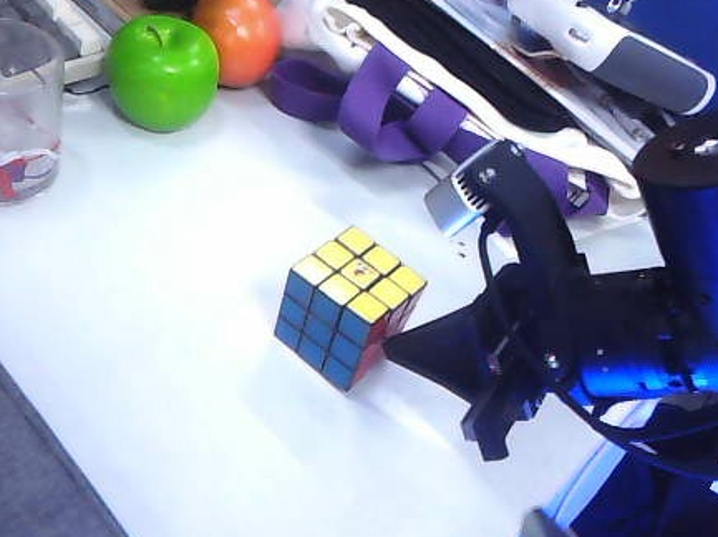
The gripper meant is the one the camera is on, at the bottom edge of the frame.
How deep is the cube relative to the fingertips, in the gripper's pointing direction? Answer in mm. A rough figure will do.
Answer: 261 mm
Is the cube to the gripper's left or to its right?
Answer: Right
